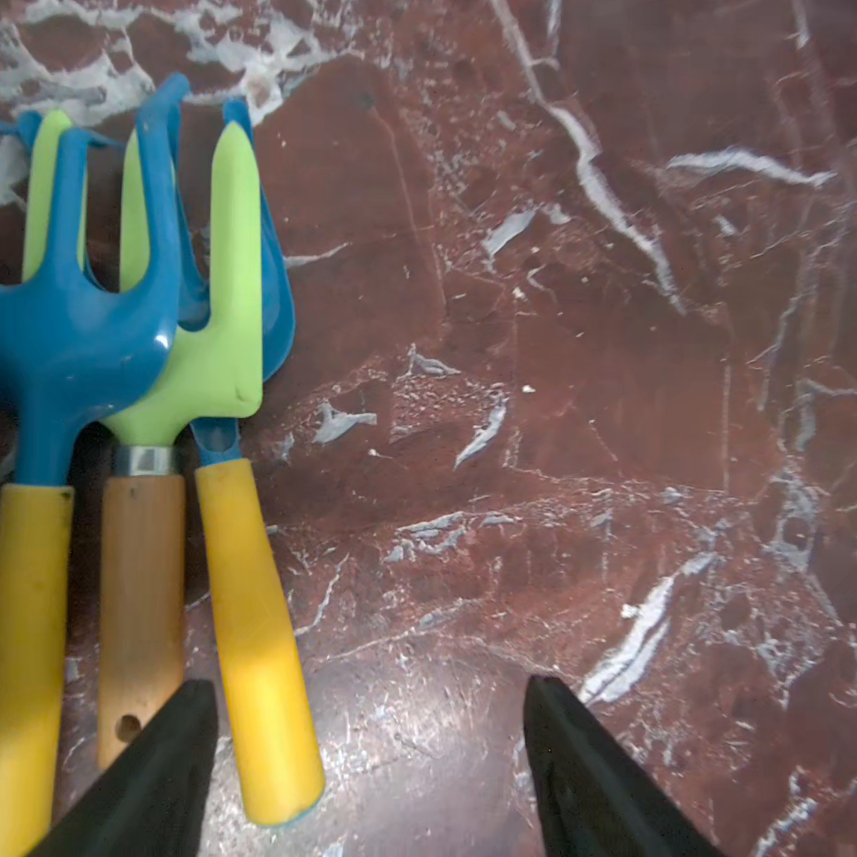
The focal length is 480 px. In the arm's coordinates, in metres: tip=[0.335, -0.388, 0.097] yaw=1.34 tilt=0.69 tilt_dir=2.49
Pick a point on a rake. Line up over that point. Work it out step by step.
Rake: pixel (257, 630)
Spot straight below the gripper: (298, 614)
Gap right in the image ~ -0.016 m
Gap up in the image ~ 0.001 m
Image right, in the arm's axes = (cos(yaw), sin(yaw)) = (cos(1.34), sin(1.34)) = (0.229, 0.973)
Image up, in the arm's axes = (-sin(yaw), cos(yaw)) = (-0.973, 0.229)
Move = gap right * image right + gap up * image up = -0.016 * (0.229, 0.973) + 0.001 * (-0.973, 0.229) = (-0.005, -0.015) m
Target = tip + move = (0.335, -0.388) + (-0.005, -0.015) = (0.330, -0.403) m
Distance to move = sqrt((-0.005)**2 + (-0.015)**2) = 0.016 m
Lined up already (within 0.02 m)? 0.016 < 0.02, so yes
